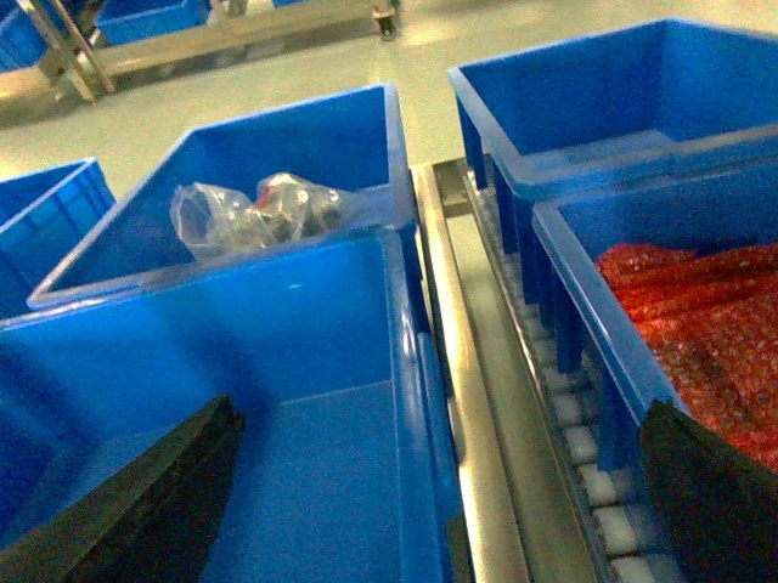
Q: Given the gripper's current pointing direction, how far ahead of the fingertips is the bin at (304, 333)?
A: 27.3 centimeters
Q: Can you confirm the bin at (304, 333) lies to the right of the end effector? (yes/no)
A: no
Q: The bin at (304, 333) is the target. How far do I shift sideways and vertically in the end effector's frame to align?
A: left: 9.4 centimeters, down: 16.6 centimeters
